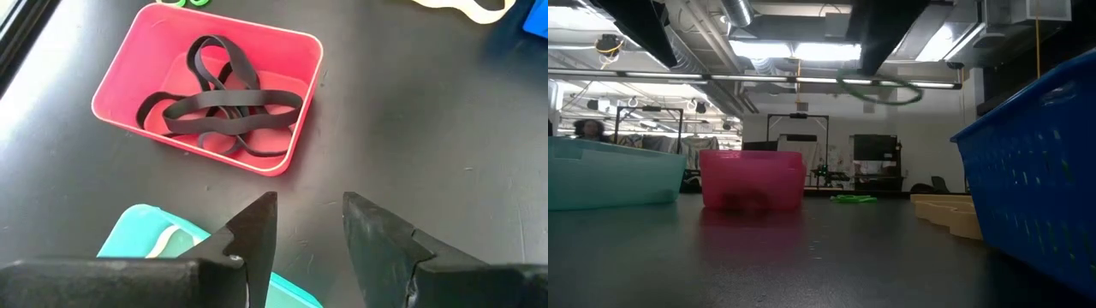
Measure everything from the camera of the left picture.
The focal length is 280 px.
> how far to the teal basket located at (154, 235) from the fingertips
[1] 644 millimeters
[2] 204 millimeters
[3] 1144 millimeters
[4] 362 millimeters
[2]
